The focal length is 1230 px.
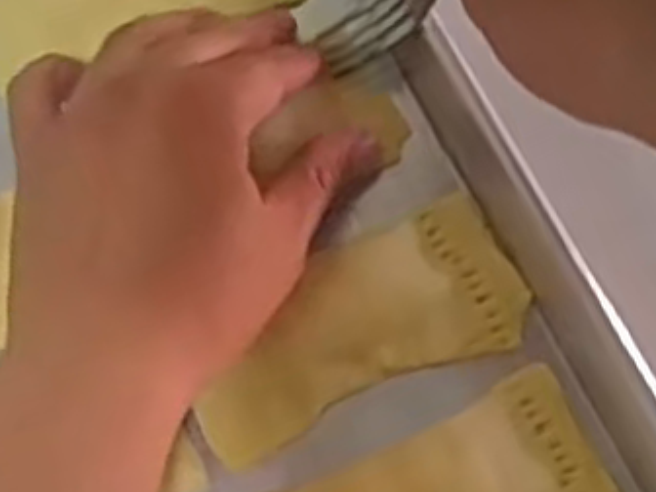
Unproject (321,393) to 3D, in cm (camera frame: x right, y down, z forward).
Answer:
(-0.2, 4.7, 39.4)

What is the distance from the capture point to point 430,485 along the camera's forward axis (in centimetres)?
37.6

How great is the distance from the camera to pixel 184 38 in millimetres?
384

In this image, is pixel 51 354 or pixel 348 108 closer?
pixel 51 354

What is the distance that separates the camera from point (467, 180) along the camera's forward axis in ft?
1.368

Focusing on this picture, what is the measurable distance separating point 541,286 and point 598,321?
0.085 feet

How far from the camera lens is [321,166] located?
0.395 metres

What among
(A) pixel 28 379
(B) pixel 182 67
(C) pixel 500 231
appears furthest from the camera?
(C) pixel 500 231

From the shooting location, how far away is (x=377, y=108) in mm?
426

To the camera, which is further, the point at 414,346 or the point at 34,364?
the point at 414,346

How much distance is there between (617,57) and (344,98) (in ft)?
0.496

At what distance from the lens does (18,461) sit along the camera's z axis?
0.982ft

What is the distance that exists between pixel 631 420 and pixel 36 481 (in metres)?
0.184

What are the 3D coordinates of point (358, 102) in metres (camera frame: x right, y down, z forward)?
(0.010, -0.049, 0.426)

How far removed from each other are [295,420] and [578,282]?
100mm

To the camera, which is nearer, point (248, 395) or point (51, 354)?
point (51, 354)

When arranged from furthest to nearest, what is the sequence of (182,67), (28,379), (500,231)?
(500,231), (182,67), (28,379)

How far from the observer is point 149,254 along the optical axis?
1.091 ft

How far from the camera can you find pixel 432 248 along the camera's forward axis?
40.7 cm

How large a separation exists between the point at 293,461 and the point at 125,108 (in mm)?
126

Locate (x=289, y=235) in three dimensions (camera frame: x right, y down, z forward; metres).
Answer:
(-0.011, -0.003, 0.369)

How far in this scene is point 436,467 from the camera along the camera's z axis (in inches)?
14.82
